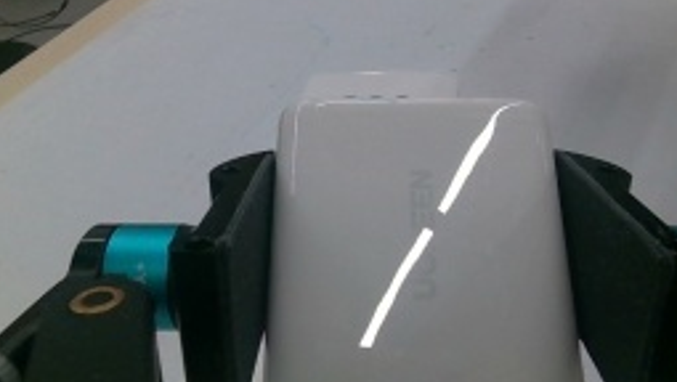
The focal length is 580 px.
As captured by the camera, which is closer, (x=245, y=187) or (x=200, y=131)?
(x=245, y=187)

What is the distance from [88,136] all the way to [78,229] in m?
0.086

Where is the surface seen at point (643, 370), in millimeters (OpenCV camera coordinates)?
(36, 21, 66)

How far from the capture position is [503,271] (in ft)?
0.255

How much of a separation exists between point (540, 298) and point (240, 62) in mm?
364

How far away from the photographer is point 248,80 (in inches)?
15.48

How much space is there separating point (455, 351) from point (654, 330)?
2.4 cm

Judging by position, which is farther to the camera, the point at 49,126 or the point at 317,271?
the point at 49,126

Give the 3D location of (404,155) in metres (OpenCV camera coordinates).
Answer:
(0.010, -0.005, 0.085)

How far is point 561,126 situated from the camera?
0.310 meters

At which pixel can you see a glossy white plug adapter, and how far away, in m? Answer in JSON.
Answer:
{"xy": [415, 253], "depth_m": 0.079}

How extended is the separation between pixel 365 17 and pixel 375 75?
0.411 ft

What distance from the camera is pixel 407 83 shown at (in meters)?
0.311

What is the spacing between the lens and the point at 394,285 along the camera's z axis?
78 millimetres

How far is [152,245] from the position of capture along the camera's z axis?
74mm

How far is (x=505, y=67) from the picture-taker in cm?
35.6

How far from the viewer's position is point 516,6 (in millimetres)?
404

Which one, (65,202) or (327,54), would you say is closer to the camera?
(65,202)
